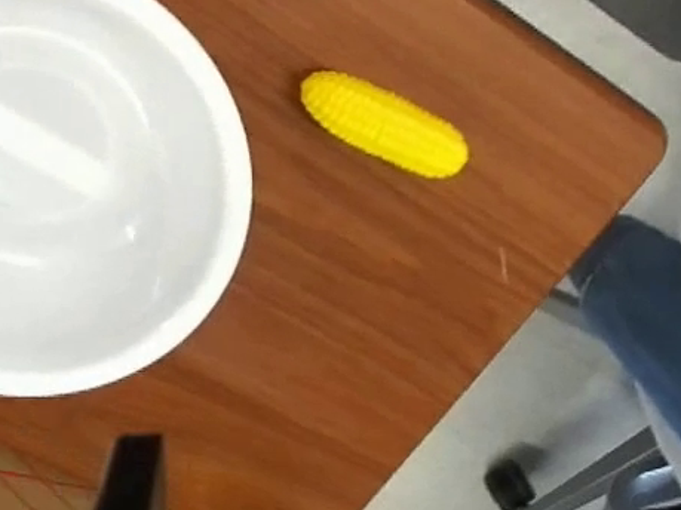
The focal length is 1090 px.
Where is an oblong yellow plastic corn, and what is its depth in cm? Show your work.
Location: (377, 123)
Opposite edges: (301, 84), (463, 164)
Size in the image = √((463 − 301)² + (164 − 84)²) = 181 px
True size ≈ 8.9 cm
Depth = focal length × true size ÷ size in the image = 1090 × 8.9 ÷ 181 = 53.6 cm
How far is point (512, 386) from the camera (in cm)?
157.0
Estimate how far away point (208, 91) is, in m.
0.458
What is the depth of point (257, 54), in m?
0.524
